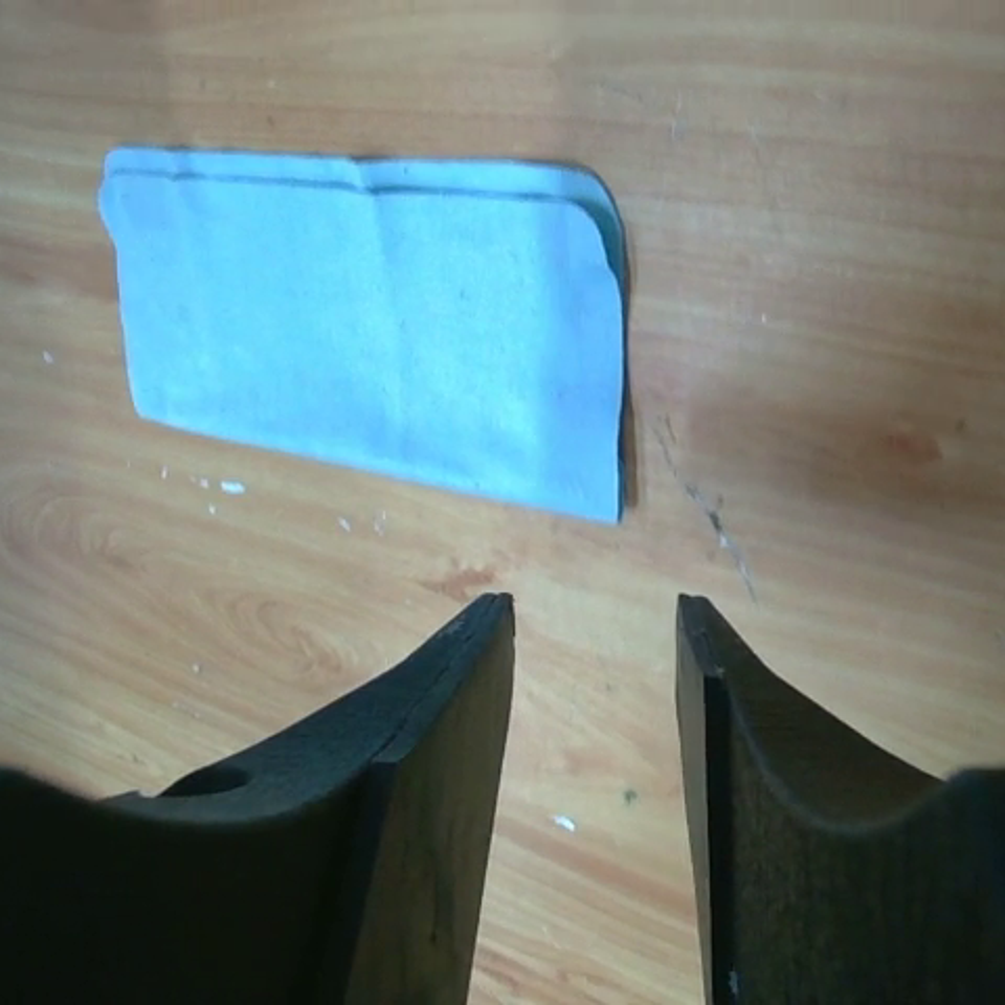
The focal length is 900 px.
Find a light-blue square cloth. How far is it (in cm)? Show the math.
Pixel: (373, 302)
Edge pixels: (356, 465), (367, 160)
Size in pixels = sqrt((367 - 356)**2 + (465 - 160)**2) = 305 px
True size ~ 6.8 cm
Distance from the camera = focal length * true size / size in pixels = 900 * 6.8 / 305 = 20.1 cm
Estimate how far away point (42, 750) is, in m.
0.36
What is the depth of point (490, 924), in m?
0.27
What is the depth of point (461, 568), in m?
0.21
